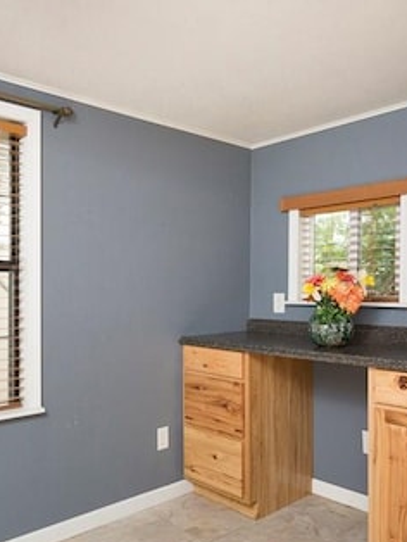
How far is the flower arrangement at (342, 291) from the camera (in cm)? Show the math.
Edge pixels: (303, 286), (372, 286)
Actual size ≈ 34.6 cm
Size in the image = 372 - 303 = 69 px
Focal length ≈ 500 px
Distance = focal length · actual size / size in the image = 500 · 34.6 / 69 = 250.7 cm
